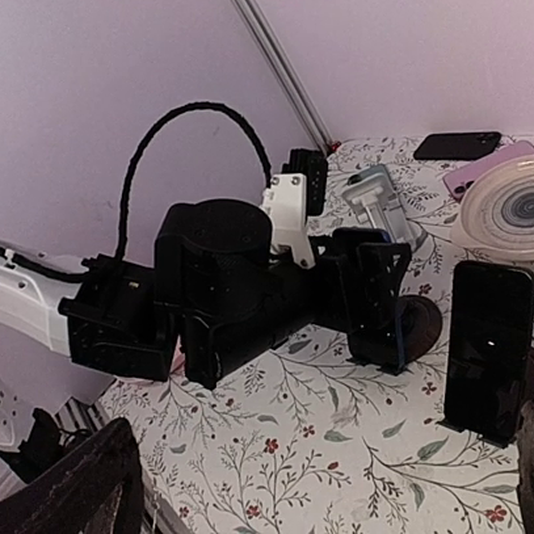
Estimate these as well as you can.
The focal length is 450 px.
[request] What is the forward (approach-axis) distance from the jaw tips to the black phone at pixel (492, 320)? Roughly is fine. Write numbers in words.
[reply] nineteen centimetres
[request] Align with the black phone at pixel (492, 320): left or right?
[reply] right
